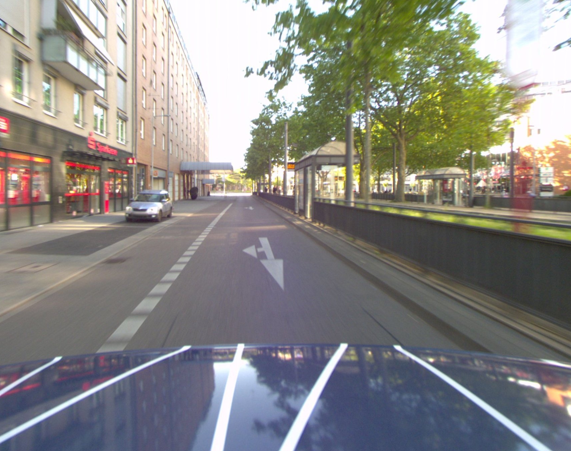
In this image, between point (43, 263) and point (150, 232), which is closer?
point (43, 263)

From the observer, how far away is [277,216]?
17.4 m

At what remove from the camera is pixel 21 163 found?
35.8 feet

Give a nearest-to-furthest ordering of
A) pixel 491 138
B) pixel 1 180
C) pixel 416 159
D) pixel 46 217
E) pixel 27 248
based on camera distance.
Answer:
pixel 27 248 < pixel 1 180 < pixel 46 217 < pixel 491 138 < pixel 416 159

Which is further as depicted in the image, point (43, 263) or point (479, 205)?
point (479, 205)

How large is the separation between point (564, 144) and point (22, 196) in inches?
3126

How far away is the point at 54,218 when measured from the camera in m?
12.2

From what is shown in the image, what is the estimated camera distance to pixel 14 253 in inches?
281

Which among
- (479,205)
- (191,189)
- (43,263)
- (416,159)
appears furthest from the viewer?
(416,159)

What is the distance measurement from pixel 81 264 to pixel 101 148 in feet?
34.3

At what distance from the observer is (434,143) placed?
2071 inches

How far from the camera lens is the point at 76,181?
14.0 metres

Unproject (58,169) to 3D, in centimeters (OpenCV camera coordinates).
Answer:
(-1024, -245, 1216)

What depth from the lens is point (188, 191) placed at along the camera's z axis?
45.6 meters

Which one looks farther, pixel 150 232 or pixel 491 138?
pixel 491 138

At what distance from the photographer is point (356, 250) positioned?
23.6 ft

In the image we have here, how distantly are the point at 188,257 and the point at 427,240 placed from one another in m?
5.38

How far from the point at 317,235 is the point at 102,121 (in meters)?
15.7

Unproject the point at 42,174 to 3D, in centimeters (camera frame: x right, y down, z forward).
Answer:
(-1066, -219, 1175)

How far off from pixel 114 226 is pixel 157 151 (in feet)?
60.3

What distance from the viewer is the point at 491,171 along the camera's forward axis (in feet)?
74.9

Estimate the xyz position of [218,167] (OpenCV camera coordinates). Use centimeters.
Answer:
(-968, -820, 4167)

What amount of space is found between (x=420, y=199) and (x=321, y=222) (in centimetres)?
2488
